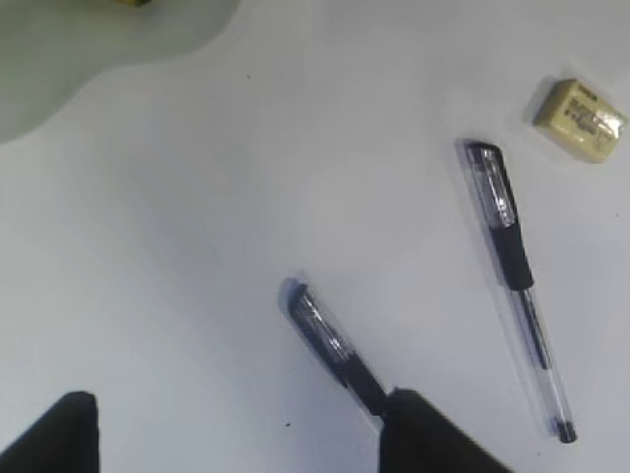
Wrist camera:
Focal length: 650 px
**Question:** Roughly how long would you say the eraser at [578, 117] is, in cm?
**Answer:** Estimated 3.6 cm.

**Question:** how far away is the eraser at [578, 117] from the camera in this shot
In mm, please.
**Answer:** About 274 mm from the camera.

